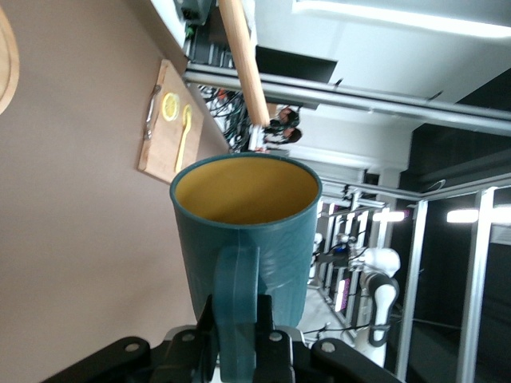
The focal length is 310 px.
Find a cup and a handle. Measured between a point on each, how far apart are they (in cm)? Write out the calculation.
Cup: at (243, 231), depth ≈ 12.8 cm
Handle: at (236, 296), depth ≈ 11.5 cm
Offset across the image ≈ 2.3 cm
Depth offset = 12.8 - 11.5 = 1.3 cm
Distance = √(offset across the image² + depth offset²) = √(2.3² + 1.3²) = 2.6 cm
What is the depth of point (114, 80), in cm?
49.2
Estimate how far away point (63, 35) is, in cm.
37.3
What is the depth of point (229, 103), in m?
1.27
